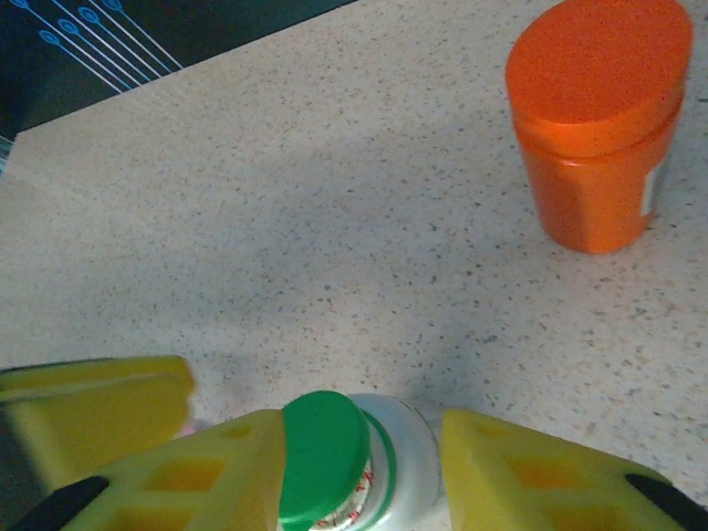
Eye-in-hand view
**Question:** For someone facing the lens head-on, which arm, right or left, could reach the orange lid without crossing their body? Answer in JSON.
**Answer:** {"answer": "left"}

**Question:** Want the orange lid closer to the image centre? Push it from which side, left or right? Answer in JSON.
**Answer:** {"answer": "right"}

